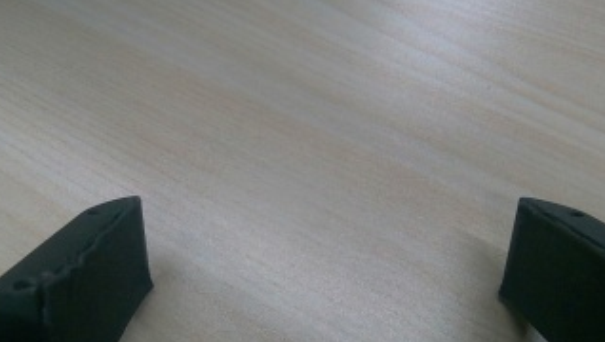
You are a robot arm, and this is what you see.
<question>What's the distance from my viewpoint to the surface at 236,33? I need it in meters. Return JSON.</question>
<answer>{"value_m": 0.145}</answer>
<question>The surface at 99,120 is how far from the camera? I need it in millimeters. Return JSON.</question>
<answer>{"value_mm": 125}</answer>
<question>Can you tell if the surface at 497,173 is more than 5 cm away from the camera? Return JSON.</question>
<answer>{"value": true}</answer>
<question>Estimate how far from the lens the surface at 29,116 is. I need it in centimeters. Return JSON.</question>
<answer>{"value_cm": 12.5}</answer>
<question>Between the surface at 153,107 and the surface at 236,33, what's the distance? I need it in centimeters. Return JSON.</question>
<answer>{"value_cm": 4.1}</answer>
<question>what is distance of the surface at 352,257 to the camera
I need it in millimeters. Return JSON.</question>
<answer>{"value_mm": 107}</answer>
